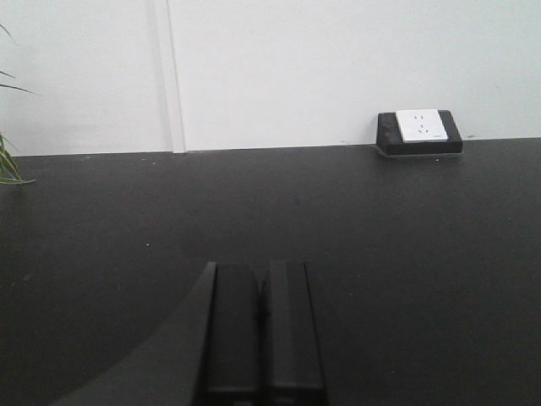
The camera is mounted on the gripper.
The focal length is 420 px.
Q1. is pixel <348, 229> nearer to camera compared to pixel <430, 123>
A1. yep

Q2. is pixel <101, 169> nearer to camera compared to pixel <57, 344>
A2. nope

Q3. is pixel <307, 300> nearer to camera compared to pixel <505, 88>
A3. yep

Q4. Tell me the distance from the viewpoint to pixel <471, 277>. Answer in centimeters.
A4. 43.1

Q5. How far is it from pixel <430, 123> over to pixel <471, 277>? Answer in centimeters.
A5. 47.1

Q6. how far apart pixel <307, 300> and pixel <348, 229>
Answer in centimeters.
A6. 45.1

